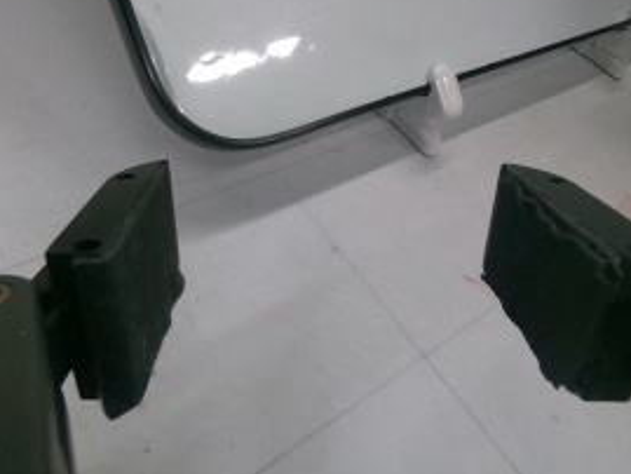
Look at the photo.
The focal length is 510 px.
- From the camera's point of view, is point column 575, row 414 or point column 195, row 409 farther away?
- point column 575, row 414
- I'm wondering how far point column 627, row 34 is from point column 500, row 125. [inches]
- 4.4 in
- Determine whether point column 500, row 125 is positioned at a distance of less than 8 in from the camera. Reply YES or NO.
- NO
